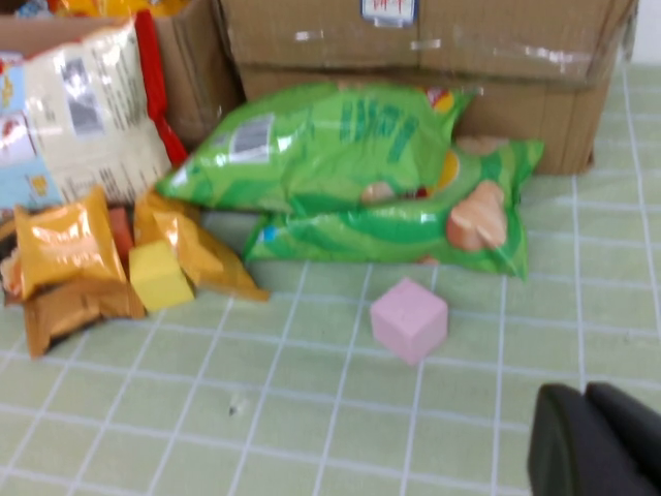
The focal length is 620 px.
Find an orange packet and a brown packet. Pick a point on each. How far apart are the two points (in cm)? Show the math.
Orange packet: at (208, 260), depth: about 41.3 cm
Brown packet: at (84, 302), depth: about 44.3 cm
Offset in the image plane: about 9.7 cm
Depth offset = 44.3 - 41.3 = 3.0 cm
Distance = sqrt(offset in the image plane^2 + depth offset^2) = sqrt(9.7^2 + 3.0^2) = 10.2 cm
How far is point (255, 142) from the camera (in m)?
0.415
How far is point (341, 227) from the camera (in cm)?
43.2
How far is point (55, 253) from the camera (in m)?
0.445
